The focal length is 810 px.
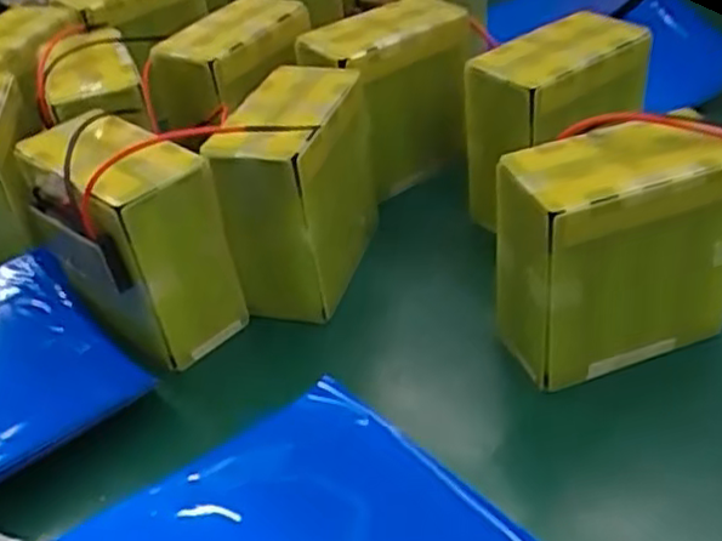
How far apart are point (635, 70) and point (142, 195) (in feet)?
1.313

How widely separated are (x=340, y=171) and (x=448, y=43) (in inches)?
6.65

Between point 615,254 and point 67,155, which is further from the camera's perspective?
point 67,155

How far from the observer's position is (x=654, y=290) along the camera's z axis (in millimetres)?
511

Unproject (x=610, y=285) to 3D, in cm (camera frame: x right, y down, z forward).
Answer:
(15.5, 0.9, 49.5)

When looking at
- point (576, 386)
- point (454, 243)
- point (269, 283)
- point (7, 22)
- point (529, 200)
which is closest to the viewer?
point (529, 200)

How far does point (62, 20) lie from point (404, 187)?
1.222 ft

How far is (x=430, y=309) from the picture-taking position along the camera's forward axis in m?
0.637

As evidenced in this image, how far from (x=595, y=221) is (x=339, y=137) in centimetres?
22.4

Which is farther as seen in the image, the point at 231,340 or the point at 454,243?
the point at 454,243

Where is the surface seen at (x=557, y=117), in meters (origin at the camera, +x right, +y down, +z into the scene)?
(0.156, -0.122, 0.634)

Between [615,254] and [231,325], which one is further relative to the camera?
[231,325]

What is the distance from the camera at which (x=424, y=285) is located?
0.655 meters

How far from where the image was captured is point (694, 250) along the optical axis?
1.642 feet

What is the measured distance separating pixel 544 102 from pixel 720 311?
0.198 meters

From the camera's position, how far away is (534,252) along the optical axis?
47.9cm

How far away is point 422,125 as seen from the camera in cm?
71.2

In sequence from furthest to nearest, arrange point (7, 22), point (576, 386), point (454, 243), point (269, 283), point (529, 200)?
1. point (7, 22)
2. point (454, 243)
3. point (269, 283)
4. point (576, 386)
5. point (529, 200)

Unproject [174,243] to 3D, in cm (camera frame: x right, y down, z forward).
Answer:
(-12.7, -1.9, 55.6)

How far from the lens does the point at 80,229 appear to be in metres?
0.552

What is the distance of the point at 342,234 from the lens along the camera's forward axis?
63.9cm

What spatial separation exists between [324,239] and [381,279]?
0.083 metres

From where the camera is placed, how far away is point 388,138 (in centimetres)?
70.1
